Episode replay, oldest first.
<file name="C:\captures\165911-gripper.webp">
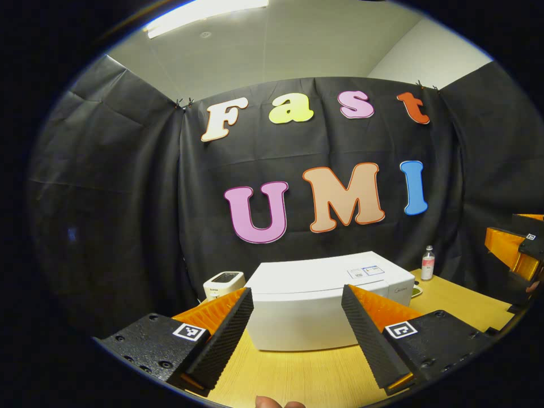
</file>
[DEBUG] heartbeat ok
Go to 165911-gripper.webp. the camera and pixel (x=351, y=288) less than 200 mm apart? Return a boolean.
True
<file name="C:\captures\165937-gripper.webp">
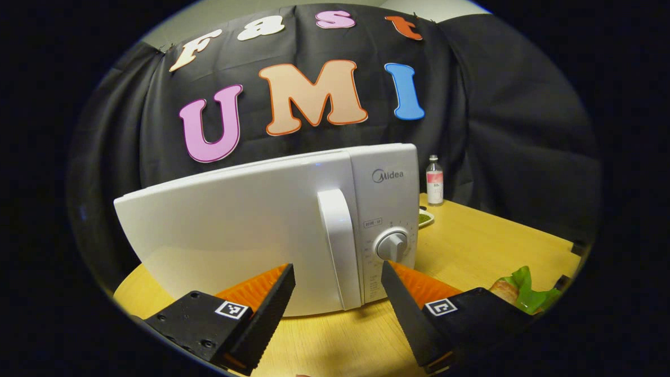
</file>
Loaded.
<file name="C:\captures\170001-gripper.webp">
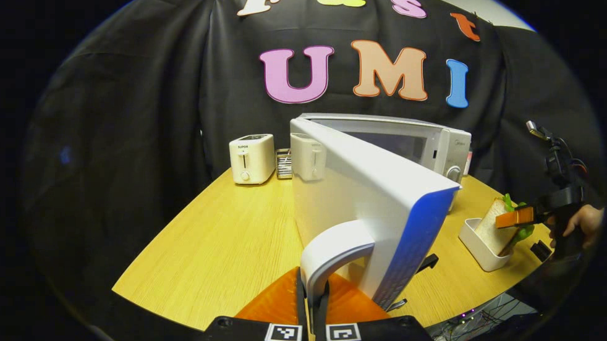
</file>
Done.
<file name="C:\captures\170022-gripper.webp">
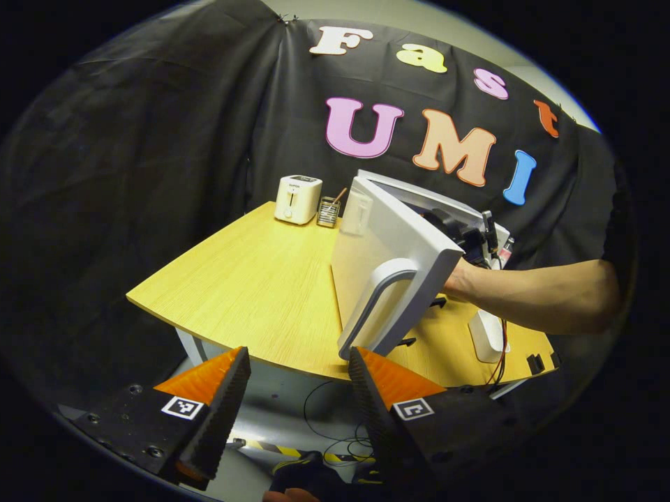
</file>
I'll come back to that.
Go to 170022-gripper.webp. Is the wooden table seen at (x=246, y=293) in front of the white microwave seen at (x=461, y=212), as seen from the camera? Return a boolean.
True
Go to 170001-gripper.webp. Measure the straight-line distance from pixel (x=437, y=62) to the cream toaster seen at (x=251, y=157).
Approximately 939 mm.
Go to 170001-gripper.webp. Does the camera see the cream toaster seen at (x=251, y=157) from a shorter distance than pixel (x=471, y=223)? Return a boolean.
False
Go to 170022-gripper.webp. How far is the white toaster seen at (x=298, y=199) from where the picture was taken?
I'd say 674 mm.
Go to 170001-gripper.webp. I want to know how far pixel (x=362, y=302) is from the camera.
About 84 mm.
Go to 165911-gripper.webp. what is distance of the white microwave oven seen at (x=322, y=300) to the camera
301 mm, roughly.
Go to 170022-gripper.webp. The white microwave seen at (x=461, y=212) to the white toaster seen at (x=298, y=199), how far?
I'd say 478 mm.
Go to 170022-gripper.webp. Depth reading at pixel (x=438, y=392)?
It's roughly 73 mm from the lens.
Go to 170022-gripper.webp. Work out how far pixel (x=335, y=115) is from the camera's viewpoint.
The camera is 755 mm from pixel (x=335, y=115).
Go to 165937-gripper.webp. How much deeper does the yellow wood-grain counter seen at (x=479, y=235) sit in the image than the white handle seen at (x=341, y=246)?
Looks like 171 mm.
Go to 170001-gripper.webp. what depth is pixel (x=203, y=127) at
789 mm or so.
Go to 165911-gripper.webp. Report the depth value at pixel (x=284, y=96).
Estimated at 820 mm.
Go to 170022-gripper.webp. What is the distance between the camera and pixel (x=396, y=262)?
About 200 mm from the camera.
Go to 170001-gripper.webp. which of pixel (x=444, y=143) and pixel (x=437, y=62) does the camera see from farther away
That's pixel (x=437, y=62).
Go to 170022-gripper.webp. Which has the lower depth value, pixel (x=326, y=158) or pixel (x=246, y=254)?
It's pixel (x=246, y=254).
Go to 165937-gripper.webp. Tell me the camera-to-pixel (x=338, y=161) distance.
151 mm.
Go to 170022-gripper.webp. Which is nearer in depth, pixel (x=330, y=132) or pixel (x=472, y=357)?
Pixel (x=472, y=357).
